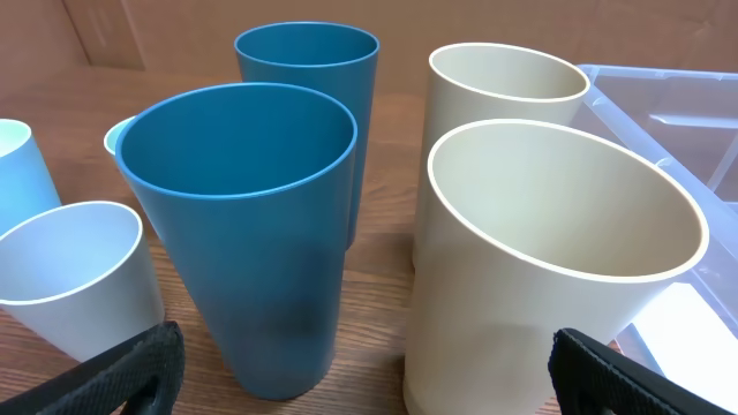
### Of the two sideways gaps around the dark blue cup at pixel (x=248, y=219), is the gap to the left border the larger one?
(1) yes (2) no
2

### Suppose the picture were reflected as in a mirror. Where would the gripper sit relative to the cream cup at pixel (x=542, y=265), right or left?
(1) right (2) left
1

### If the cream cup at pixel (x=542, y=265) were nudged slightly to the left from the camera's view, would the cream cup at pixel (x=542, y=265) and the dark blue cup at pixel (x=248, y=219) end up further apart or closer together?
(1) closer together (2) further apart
1

